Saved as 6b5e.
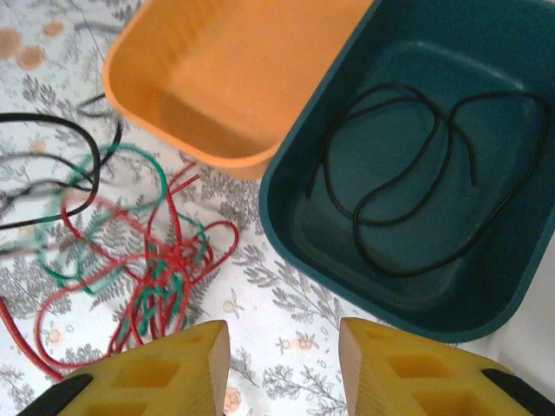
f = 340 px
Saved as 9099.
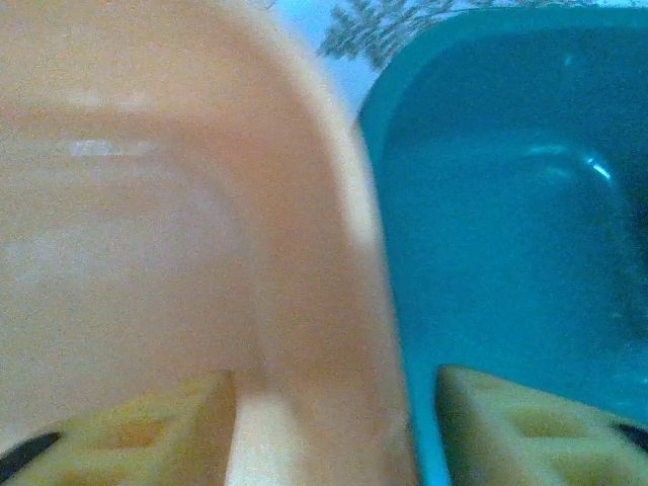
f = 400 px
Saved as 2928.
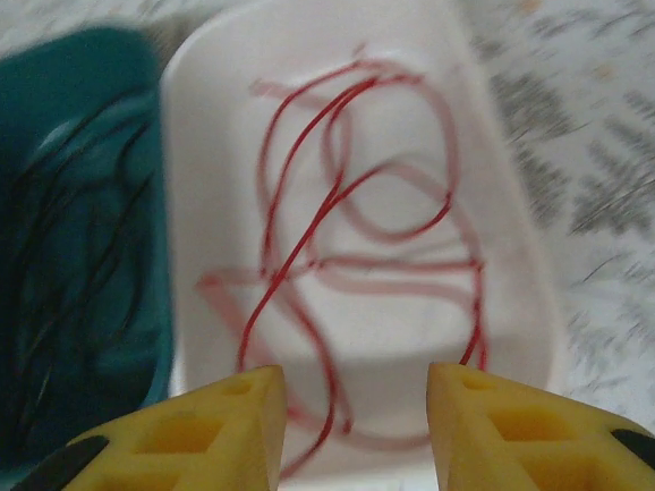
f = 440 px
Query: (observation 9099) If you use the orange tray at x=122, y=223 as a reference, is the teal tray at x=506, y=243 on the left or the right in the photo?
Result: right
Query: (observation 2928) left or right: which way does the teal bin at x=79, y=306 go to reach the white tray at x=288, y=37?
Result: right
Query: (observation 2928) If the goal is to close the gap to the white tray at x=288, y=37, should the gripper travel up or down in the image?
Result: up
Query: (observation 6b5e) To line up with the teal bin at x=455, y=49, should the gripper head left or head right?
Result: right
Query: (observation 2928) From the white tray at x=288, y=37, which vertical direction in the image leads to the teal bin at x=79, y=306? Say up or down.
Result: down
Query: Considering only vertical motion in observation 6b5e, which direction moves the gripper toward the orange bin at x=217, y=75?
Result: up
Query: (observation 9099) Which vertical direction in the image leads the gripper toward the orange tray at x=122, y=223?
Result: up
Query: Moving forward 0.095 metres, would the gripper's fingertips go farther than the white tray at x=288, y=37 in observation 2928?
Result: no
